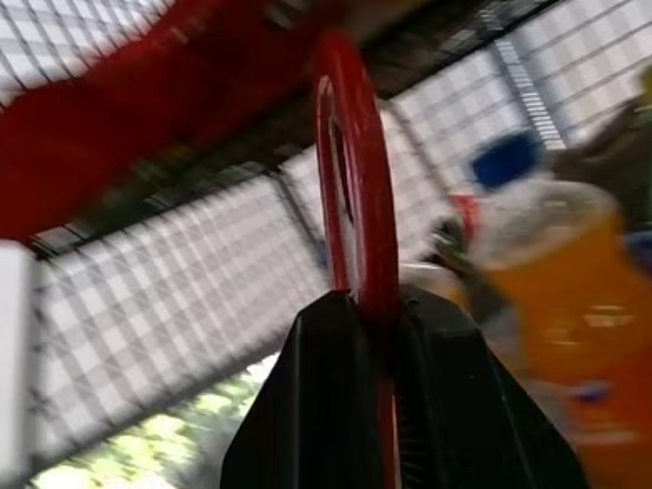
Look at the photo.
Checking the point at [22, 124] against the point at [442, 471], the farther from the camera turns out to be the point at [22, 124].
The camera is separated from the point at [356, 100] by 9 cm.
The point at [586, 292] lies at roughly 26 cm from the camera.
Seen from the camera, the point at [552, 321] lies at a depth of 26 cm.
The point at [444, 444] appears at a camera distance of 7 cm.
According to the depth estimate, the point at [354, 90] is 9 cm from the camera.
